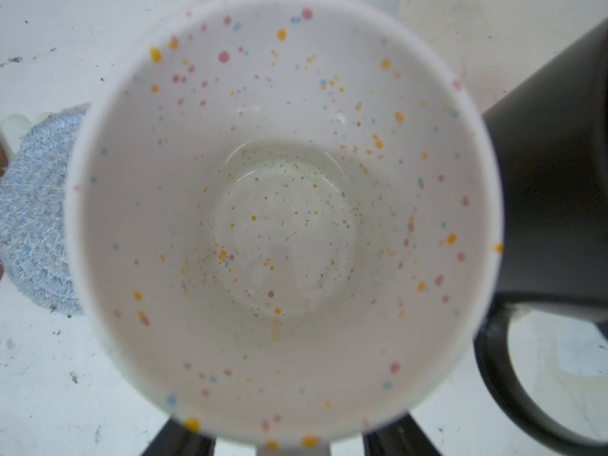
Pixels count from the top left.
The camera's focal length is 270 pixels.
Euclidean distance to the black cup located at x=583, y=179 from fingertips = 0.095 m.
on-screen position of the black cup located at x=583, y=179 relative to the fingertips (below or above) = Above.
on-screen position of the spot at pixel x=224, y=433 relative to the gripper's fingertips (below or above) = Below.
